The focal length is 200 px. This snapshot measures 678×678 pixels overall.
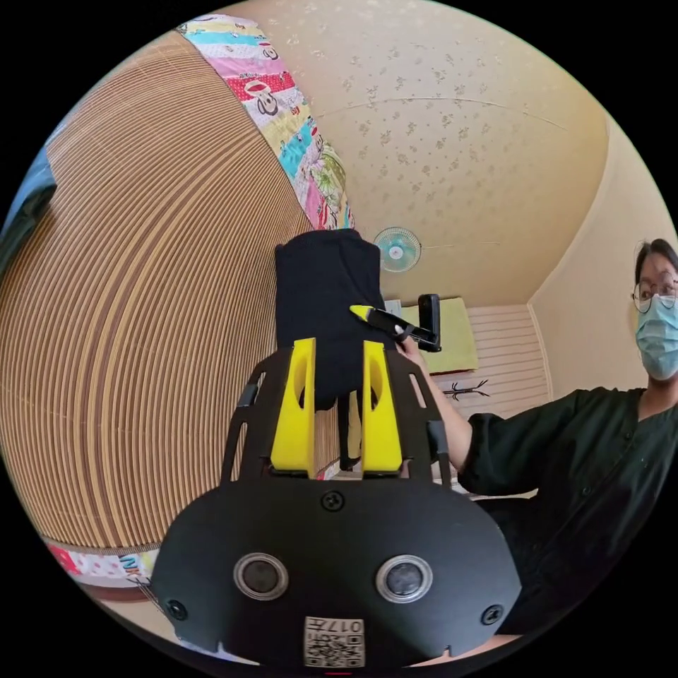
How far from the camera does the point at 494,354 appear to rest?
211.1cm

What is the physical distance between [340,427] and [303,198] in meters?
0.768

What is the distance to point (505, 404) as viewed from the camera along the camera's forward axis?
1.884 metres

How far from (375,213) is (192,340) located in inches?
55.02

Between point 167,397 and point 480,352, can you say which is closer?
point 167,397

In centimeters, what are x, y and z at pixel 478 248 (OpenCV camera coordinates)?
(119.9, -85.6, 137.3)

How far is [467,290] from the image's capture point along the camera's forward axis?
201.5cm

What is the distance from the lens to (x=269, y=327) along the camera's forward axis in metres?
0.354

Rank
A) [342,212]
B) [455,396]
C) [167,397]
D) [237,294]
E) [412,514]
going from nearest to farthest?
[412,514], [167,397], [237,294], [342,212], [455,396]

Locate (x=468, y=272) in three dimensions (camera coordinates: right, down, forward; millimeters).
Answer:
(1291, -750, 1701)

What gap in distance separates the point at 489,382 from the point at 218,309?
106.94 inches

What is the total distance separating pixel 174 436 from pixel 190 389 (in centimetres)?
5.8

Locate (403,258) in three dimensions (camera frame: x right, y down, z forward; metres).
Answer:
(0.413, -0.580, 1.215)

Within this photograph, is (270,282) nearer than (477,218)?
Yes

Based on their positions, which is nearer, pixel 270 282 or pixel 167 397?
pixel 167 397

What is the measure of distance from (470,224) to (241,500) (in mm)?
1790

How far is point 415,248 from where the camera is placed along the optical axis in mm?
1152

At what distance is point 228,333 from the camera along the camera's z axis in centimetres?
25.7

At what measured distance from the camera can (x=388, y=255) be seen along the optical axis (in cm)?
122.8

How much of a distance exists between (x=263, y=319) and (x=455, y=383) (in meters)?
2.257

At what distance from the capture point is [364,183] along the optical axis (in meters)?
0.965

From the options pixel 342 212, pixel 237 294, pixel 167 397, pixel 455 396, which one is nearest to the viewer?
pixel 167 397

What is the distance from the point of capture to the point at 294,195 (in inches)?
18.41
